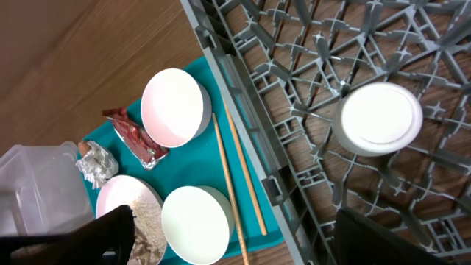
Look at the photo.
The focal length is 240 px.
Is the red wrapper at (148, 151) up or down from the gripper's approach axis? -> down
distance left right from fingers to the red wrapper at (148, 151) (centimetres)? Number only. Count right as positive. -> -14.4
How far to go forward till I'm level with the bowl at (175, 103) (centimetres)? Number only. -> 29.8
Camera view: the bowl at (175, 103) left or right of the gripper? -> left
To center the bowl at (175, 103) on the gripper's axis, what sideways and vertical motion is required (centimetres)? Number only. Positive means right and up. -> -9.6, -4.8
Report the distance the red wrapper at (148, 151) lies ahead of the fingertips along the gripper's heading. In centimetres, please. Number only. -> 27.7
